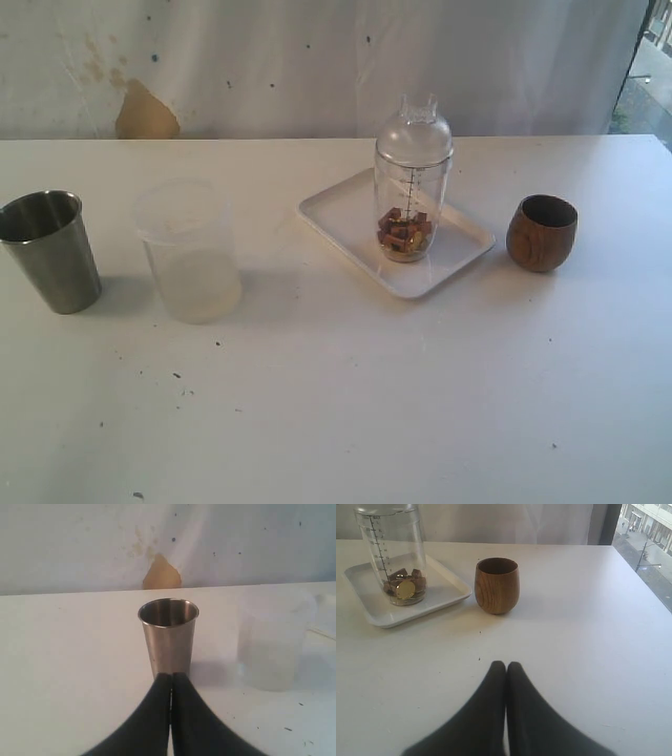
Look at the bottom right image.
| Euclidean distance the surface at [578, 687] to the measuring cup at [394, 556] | 353 millimeters. |
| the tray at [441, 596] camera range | 518 millimeters. |
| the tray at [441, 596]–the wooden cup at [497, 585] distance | 147 millimeters. |
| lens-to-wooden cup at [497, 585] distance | 424 millimeters. |
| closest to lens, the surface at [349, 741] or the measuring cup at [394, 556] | The surface at [349, 741]. |
